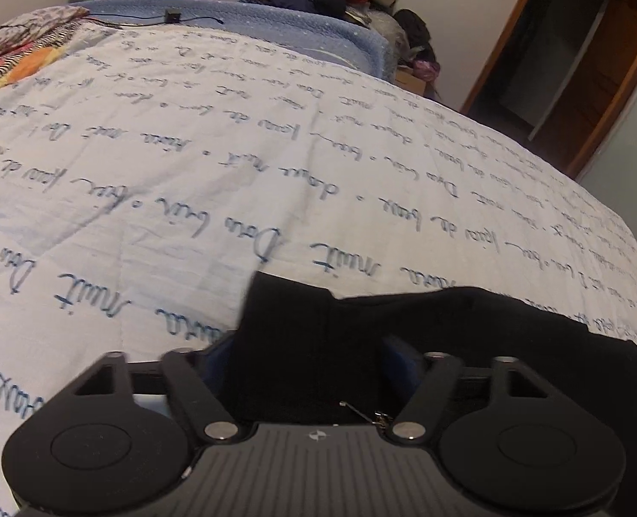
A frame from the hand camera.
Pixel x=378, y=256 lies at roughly 206 mm from the camera.
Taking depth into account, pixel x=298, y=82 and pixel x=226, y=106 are 132 mm apart.
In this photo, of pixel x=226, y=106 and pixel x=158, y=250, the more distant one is pixel x=226, y=106.
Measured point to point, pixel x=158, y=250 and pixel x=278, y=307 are 75 mm apart.
